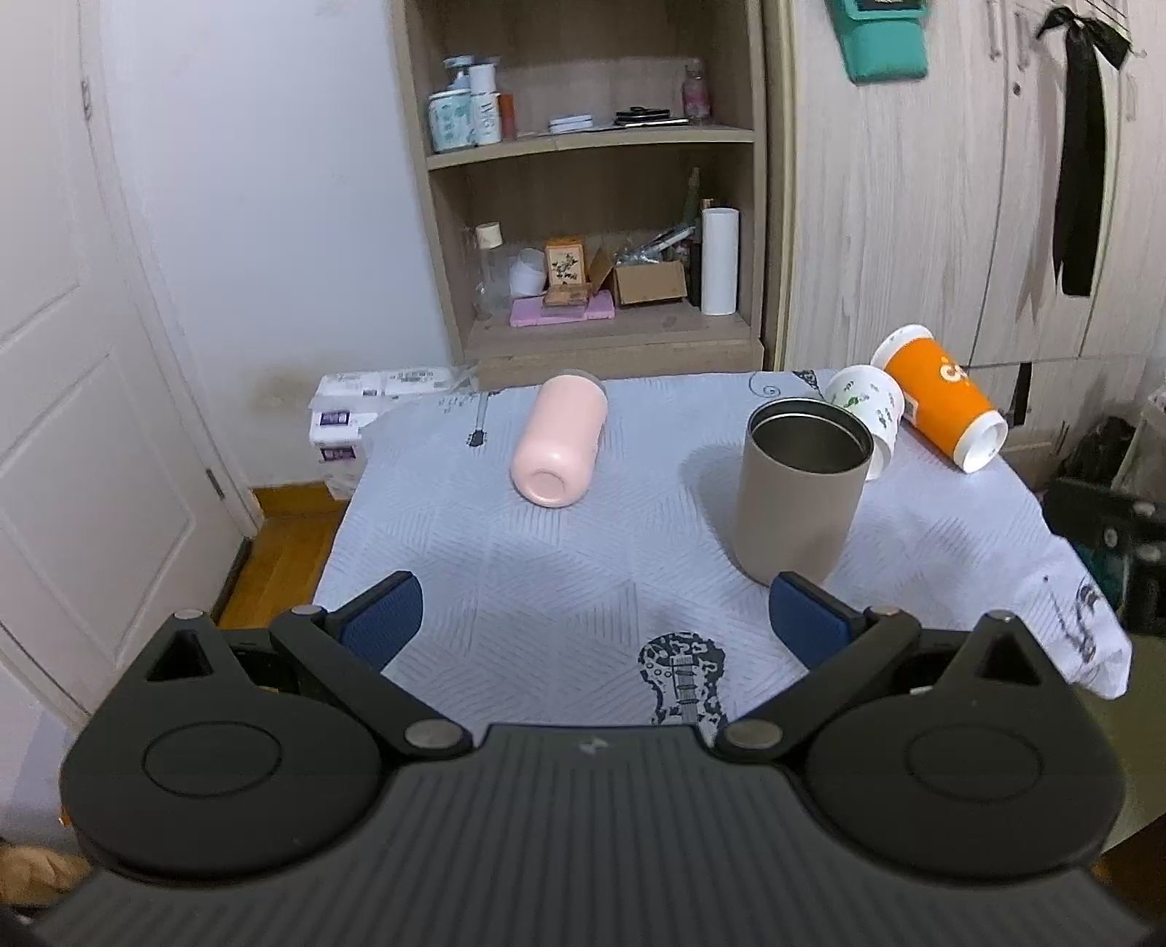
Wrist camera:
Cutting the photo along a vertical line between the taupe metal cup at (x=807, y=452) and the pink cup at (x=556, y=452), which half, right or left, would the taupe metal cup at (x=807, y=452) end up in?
Right.
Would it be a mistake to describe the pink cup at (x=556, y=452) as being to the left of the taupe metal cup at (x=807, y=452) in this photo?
No.
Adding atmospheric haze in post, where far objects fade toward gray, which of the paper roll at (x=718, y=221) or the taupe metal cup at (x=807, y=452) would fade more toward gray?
The paper roll.
